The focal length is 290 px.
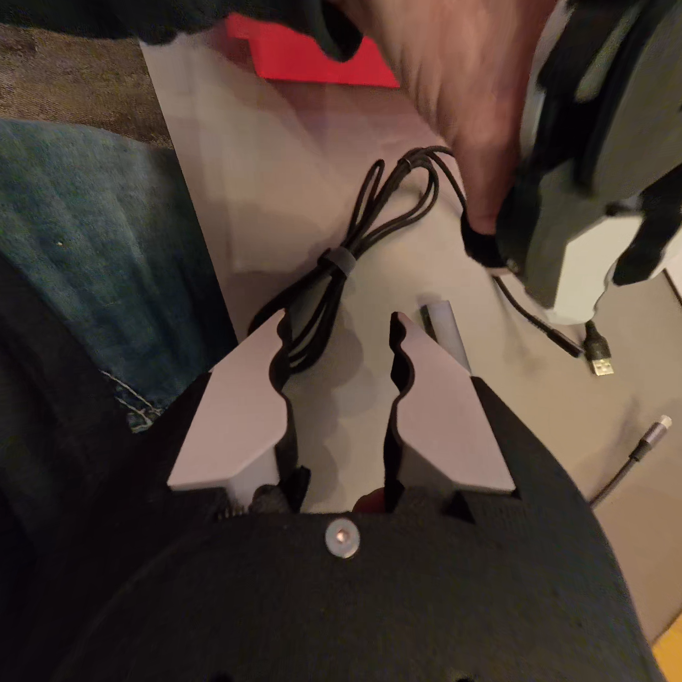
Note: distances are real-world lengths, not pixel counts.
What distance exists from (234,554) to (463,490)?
46 mm

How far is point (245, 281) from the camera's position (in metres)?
0.176

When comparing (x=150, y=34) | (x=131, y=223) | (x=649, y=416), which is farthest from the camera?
(x=649, y=416)

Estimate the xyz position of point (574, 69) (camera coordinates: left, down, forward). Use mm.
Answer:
(-44, -52, 54)

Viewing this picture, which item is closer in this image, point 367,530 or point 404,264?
point 367,530

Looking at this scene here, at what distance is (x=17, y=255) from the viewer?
0.156m

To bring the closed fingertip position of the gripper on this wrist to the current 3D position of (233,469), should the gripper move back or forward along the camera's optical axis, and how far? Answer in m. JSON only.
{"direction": "back", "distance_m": 0.088}

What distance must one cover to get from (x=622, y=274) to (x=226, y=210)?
8.83 inches

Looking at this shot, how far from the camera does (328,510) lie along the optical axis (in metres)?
0.163

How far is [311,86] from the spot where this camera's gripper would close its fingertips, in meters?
0.192

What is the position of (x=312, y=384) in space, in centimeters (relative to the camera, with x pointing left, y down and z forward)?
(1.8, 2.6, 17.5)

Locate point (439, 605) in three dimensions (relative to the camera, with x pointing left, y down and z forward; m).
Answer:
(-0.015, 0.039, 0.042)

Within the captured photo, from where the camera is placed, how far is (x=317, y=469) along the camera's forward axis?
0.166 meters

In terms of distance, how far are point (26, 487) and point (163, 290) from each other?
0.412 feet

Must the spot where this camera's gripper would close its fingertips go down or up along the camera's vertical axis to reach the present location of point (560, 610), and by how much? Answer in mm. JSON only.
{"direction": "down", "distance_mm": 54}

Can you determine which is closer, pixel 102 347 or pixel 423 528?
pixel 423 528

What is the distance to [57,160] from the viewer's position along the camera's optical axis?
0.581 ft

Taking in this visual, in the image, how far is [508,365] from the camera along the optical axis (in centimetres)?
21.5

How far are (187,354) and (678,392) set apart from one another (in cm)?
41.8

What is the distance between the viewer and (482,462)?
0.067 m

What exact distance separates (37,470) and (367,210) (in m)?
0.220

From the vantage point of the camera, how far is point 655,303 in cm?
27.3

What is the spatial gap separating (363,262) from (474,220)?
103mm

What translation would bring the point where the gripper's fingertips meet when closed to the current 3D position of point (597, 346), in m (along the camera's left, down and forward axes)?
(-0.204, 0.019, 0.076)

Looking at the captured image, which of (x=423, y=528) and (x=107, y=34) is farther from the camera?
(x=107, y=34)

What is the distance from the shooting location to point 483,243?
0.116 m

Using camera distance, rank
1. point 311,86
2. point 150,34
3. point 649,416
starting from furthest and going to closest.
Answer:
point 649,416, point 311,86, point 150,34
